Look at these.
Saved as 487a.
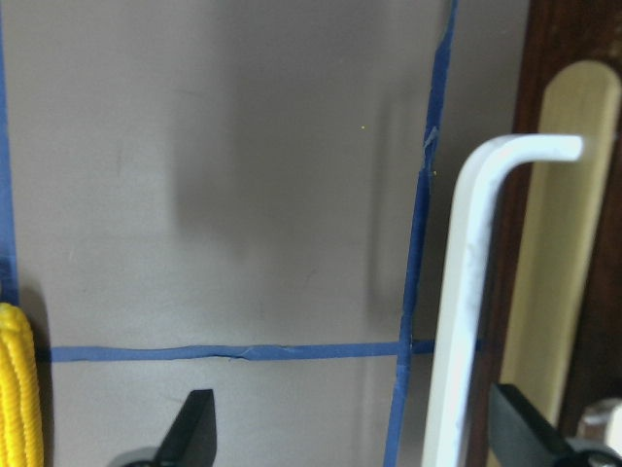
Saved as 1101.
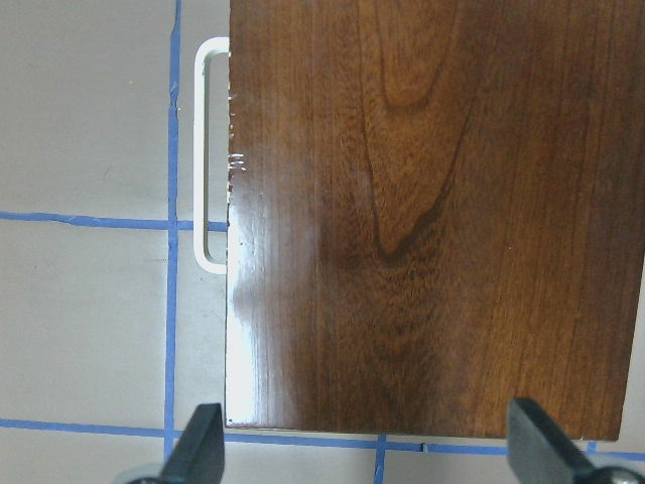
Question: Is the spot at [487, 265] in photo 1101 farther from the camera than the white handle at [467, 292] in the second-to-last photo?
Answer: yes

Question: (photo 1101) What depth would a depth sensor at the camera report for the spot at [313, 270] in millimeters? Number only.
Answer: 290

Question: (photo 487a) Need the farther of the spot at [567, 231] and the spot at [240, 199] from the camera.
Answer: spot at [240, 199]

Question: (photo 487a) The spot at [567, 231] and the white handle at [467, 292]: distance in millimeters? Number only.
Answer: 39

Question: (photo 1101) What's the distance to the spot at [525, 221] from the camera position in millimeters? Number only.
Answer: 286

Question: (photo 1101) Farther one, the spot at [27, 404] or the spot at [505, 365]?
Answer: spot at [27, 404]

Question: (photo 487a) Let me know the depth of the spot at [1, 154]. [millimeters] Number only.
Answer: 237

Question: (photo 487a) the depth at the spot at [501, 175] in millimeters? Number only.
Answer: 130

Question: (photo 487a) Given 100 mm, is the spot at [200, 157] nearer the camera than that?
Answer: no

